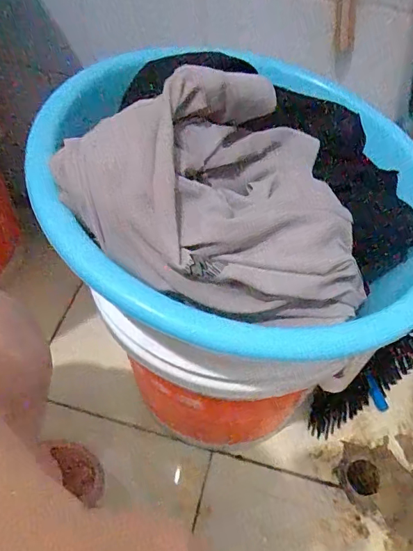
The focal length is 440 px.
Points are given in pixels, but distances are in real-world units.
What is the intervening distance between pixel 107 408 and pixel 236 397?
0.360m

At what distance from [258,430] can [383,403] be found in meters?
0.207

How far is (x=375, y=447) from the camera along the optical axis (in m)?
0.653

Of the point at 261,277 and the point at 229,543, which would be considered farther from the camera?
the point at 229,543

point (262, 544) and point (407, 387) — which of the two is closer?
point (262, 544)

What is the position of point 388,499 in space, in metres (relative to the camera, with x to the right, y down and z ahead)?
(0.251, 0.308, 0.609)

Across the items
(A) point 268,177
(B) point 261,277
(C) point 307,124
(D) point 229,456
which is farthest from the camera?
(D) point 229,456

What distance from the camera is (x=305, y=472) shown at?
622 millimetres

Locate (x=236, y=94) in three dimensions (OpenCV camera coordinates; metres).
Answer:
(0.020, -0.123, 0.299)

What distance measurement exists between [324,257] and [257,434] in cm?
43.0

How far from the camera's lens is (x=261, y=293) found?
10.66 inches

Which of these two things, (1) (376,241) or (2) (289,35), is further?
(2) (289,35)

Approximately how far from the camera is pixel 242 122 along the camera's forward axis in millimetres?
316

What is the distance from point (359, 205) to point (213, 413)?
0.401m

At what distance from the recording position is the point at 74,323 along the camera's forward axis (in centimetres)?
73.9

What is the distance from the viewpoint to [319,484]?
2.019ft

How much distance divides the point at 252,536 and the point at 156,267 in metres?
0.489

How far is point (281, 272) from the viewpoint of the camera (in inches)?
10.79

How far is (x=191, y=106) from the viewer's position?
0.915 feet

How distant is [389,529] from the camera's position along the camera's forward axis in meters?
0.587

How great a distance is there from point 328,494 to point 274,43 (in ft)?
2.016

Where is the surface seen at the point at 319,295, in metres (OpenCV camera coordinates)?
(0.072, 0.013, 0.280)

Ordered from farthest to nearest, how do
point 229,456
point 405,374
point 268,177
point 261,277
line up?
point 405,374 → point 229,456 → point 268,177 → point 261,277
